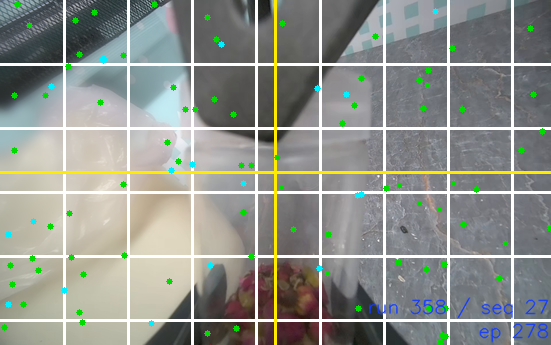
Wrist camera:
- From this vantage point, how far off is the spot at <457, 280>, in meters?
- 0.178 m
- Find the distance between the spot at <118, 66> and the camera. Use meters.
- 0.468 m
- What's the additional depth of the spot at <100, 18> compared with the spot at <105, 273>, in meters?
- 0.153 m
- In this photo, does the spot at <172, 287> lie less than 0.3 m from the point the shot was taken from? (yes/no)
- Yes
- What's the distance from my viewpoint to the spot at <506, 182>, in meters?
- 0.206 m
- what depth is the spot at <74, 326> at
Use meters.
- 0.161 m
